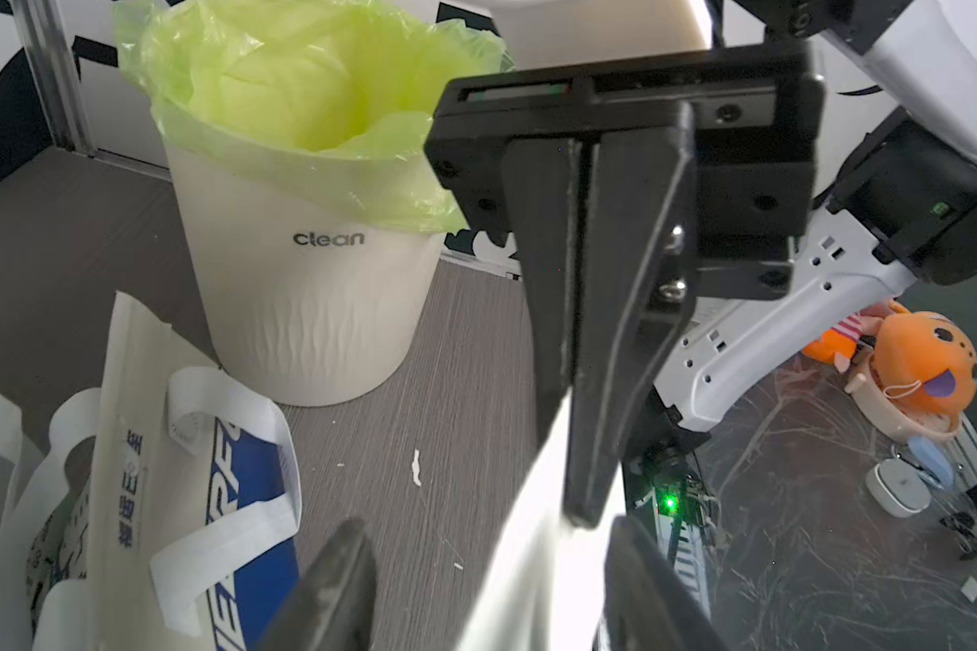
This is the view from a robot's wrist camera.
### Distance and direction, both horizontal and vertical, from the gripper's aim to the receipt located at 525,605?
Right by 0.3 inches; down by 0.4 inches

